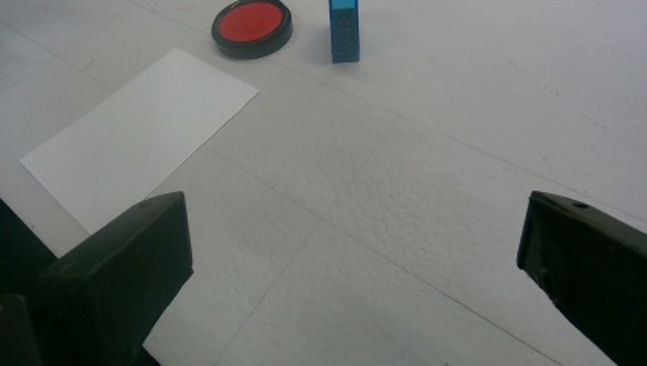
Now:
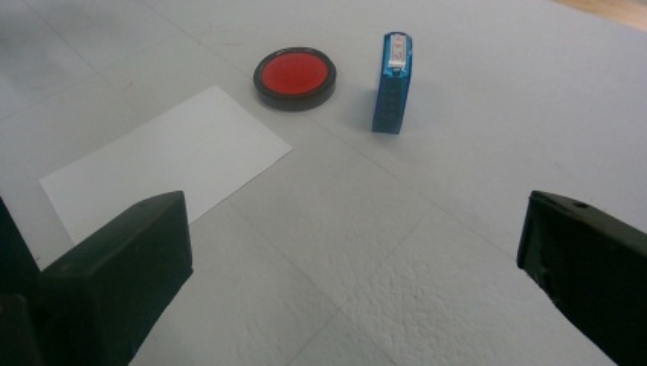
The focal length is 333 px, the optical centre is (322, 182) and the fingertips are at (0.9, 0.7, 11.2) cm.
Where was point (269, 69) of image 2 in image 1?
[225, 22]
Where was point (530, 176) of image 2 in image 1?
[487, 77]
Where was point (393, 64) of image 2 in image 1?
out of view
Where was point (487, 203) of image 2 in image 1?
[449, 107]
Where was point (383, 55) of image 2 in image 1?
out of view
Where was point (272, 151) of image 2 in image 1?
[240, 97]
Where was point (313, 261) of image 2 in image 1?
[293, 183]
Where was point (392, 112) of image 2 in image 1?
[349, 41]
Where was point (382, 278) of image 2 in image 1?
[358, 186]
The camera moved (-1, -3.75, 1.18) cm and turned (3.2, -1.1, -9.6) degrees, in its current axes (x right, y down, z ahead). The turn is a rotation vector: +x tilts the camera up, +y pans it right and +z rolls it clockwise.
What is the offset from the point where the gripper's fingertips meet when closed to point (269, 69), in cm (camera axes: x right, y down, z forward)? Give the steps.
Same point in image 1: (225, 22)
Lens distortion: small
Corrected for the turn = (225, 22) rotated by (-3.2, 1.1, 9.6) degrees = (260, 32)
Disparity in y = 32 − 69 = -37 px
Pixels from centre = 32 − 182 = -150 px
Depth = (focal length × move down − pixels from centre × move ahead) / disparity = (333 × (-3.75) − (-150) × 1.18) / (-37) = (-1248.75 − (-177)) / (-37) = -1071.75 / (-37) = 29.0 cm
Right of the camera = (x − centre x) × depth / focal length = (269 − 322) × 29.0 / 333 = -4.6 cm
Down from the camera = (y − centre y) × depth / focal length = (69 − 182) × 29.0 / 333 = -9.8 cm
Offset = (right, down, depth) − fingertips = (-4.6, -9.8, 29.0) − (0.9, 0.7, 11.2) = (-5.5, -10.5, 17.8) cm
Between the fingers? no
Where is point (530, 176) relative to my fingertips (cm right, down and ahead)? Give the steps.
Same point in image 1: (487, 77)
Lens distortion: small
Corrected for the turn = (487, 77) rotated by (-3.2, 1.1, 9.6) degrees = (506, 125)
Disparity in y = 125 − 176 = -51 px
Pixels from centre = 125 − 182 = -57 px
Depth = (focal length × move down − pixels from centre × move ahead) / disparity = (333 × (-3.75) − (-57) × 1.18) / (-51) = (-1248.75 − (-67.26)) / (-51) = -1181.49 / (-51) = 23.2 cm
Right of the camera = (x − centre x) × depth / focal length = (530 − 322) × 23.2 / 333 = 14.5 cm
Down from the camera = (y − centre y) × depth / focal length = (176 − 182) × 23.2 / 333 = -0.4 cm
Offset = (right, down, depth) − fingertips = (14.5, -0.4, 23.2) − (0.9, 0.7, 11.2) = (13.6, -1.1, 12.0) cm
Between the fingers? no
